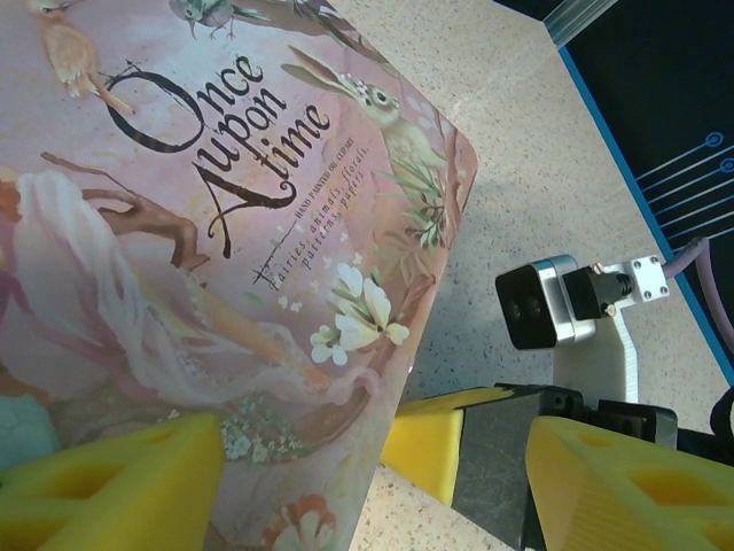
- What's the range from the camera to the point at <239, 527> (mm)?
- 101 mm
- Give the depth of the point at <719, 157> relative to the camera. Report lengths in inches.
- 21.6 in
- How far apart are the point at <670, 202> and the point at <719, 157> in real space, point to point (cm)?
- 7.3 cm
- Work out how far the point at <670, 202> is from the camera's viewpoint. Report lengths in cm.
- 59.6 cm
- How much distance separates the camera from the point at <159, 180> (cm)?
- 11.9 cm
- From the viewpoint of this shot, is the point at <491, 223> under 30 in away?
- Yes
